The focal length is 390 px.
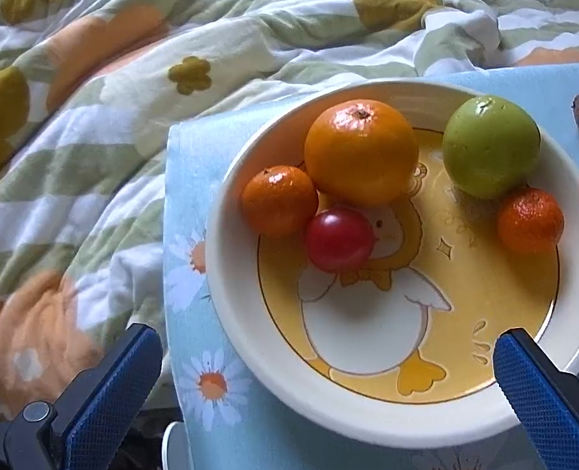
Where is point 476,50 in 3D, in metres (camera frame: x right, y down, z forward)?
(0.247, -0.248, 0.445)

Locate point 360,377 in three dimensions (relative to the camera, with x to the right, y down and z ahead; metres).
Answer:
(0.031, 0.064, 0.166)

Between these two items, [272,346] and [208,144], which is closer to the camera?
[272,346]

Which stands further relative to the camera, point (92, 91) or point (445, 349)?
point (92, 91)

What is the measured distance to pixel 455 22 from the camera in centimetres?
44.8

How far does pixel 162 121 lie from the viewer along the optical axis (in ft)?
1.734

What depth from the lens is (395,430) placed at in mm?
130

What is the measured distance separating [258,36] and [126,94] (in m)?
0.221

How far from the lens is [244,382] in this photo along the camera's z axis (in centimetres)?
18.0

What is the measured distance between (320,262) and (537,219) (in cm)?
10.5

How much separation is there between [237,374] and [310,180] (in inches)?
3.97

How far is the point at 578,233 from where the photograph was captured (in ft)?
0.536

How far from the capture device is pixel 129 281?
406 mm

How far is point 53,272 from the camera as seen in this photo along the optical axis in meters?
0.456

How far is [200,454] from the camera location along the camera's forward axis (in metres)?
0.160

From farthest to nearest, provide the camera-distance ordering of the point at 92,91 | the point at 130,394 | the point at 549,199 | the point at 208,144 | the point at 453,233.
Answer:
the point at 92,91
the point at 208,144
the point at 453,233
the point at 549,199
the point at 130,394

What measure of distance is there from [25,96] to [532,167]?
26.98 inches

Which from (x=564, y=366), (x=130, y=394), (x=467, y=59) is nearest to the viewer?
(x=130, y=394)

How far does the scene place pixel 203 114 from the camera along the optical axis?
0.546 m

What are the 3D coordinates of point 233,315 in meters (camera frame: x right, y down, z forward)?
(-0.023, 0.033, 0.160)

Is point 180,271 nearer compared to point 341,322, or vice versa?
point 341,322

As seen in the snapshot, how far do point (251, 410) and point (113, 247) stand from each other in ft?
1.131

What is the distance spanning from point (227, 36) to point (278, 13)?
0.102 metres
